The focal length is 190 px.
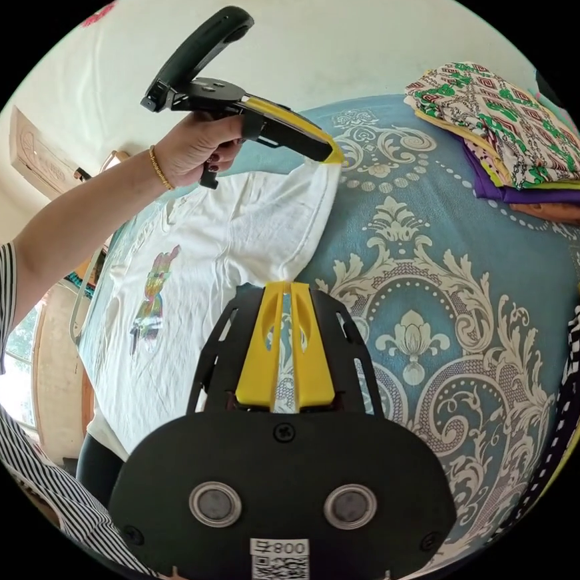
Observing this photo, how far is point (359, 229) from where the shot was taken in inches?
8.58

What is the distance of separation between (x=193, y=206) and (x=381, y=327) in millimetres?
536

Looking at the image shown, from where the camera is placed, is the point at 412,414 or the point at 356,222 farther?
the point at 356,222

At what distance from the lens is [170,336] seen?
0.946 ft

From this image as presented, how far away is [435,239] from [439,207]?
2.18 inches

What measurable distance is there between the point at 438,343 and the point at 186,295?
1.225 feet

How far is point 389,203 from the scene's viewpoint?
21.4cm

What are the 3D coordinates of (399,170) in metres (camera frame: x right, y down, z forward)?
(0.172, -0.186, 0.228)

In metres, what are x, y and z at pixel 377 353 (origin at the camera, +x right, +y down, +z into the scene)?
(0.083, 0.060, 0.160)

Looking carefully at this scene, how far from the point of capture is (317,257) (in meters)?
0.226

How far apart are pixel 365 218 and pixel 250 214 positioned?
0.205 metres

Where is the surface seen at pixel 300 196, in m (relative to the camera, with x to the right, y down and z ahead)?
(0.018, -0.155, 0.289)

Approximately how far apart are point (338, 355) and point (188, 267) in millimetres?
362

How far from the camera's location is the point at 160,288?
372 mm

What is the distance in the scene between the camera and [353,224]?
0.225 meters

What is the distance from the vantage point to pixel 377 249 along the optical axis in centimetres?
19.6

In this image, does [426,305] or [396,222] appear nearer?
[426,305]

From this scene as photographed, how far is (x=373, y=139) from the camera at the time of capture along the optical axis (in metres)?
0.280

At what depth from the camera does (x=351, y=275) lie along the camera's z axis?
0.647ft

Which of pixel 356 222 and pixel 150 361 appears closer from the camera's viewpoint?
pixel 356 222

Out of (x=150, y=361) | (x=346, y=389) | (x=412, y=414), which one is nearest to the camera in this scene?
(x=346, y=389)

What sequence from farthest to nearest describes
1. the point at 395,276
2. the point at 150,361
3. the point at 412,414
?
the point at 150,361
the point at 395,276
the point at 412,414

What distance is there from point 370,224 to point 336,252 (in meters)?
0.059
